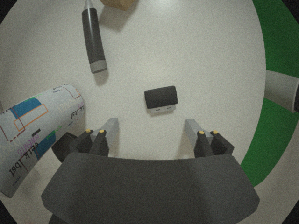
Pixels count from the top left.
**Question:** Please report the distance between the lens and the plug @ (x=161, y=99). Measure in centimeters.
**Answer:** around 10.3 cm

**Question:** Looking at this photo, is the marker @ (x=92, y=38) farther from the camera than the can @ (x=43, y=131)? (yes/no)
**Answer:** yes

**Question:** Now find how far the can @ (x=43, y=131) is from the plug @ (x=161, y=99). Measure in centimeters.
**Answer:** around 10.9 cm

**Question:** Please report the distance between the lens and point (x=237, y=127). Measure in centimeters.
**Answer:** around 12.5 cm

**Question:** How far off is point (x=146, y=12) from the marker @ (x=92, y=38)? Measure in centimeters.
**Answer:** around 5.9 cm

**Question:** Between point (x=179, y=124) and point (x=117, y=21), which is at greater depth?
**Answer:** point (x=179, y=124)

